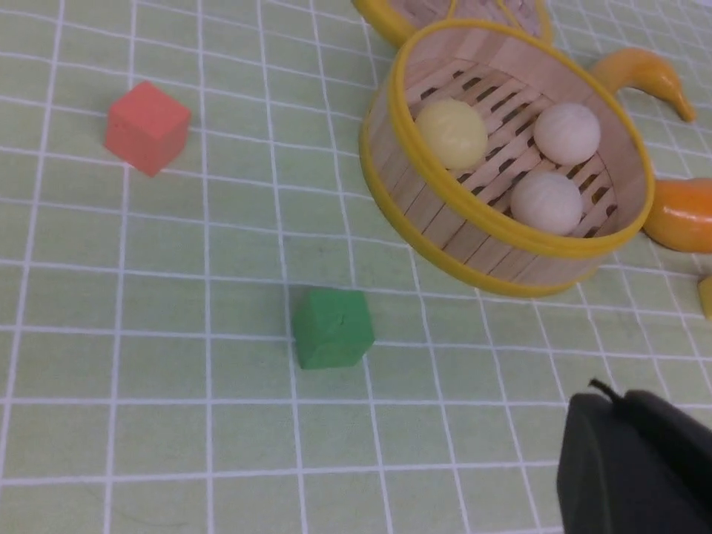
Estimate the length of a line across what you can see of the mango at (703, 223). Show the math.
Actual size ~ 6.4 cm
Opposite edges: (703, 177), (703, 253)
Size in pixels = 253 - 177 = 76 px
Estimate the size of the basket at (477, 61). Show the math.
Actual size ~ 20.7 cm
Opposite edges: (379, 87), (629, 239)
Size in pixels = sqrt((629 - 379)**2 + (239 - 87)**2) = 293 px
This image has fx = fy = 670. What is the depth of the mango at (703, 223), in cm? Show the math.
Depth = focal length * actual size / size in pixels = 670 * 6.4 / 76 = 56.4 cm
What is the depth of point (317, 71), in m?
0.556
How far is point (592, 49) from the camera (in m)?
0.758
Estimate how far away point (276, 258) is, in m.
0.440
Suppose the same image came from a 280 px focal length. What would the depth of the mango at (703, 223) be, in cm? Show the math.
Depth = focal length * actual size / size in pixels = 280 * 6.4 / 76 = 23.6 cm
